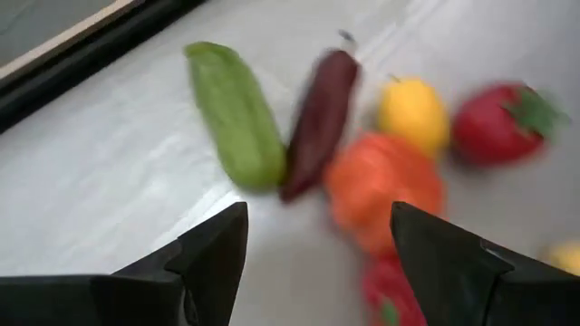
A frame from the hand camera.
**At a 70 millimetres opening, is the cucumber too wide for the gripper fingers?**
No

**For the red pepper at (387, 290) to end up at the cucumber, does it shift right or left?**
left

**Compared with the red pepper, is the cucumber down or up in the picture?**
up

